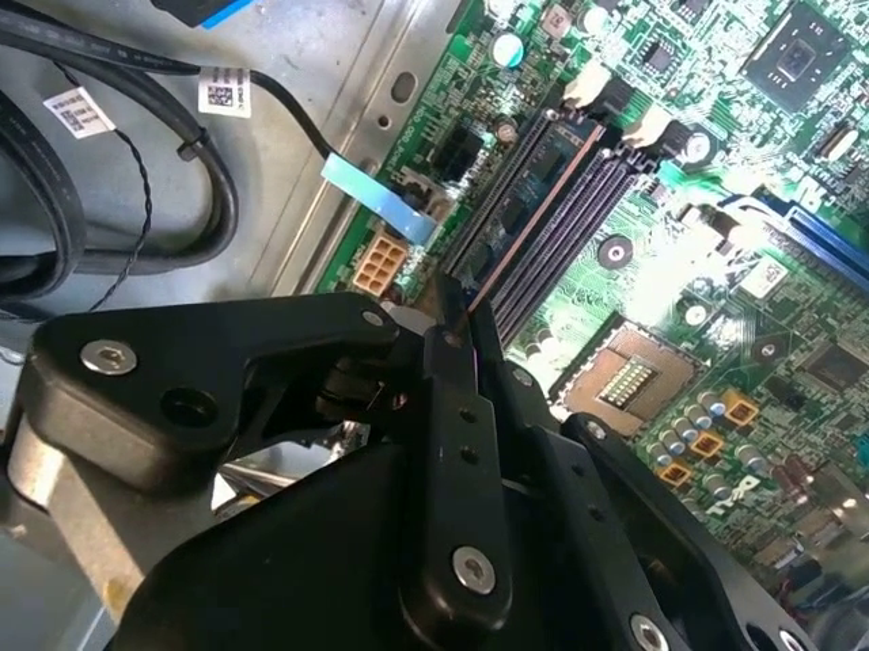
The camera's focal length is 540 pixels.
### position of the label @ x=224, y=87 wrt camera, x forward, y right, z down, units inches?
[5.6, -2.2, -2.5]

